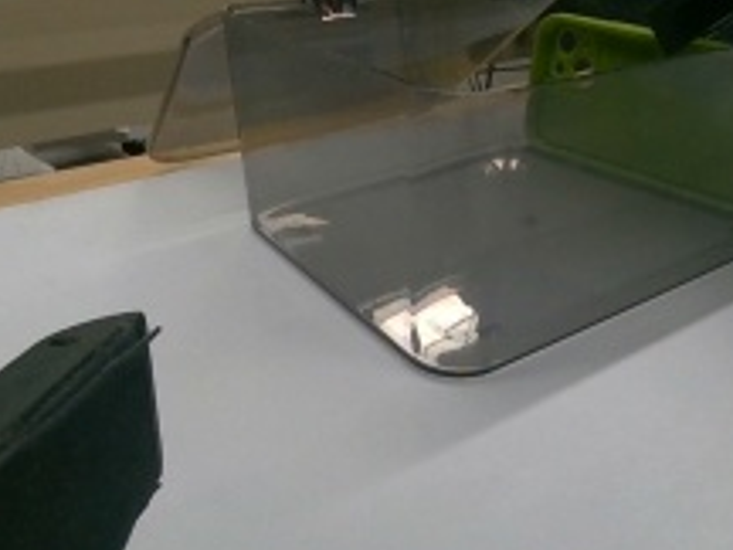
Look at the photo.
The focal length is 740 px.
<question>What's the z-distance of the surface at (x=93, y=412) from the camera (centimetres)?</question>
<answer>8.0</answer>
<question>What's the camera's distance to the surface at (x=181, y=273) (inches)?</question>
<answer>12.5</answer>
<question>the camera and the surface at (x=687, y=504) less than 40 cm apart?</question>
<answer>yes</answer>
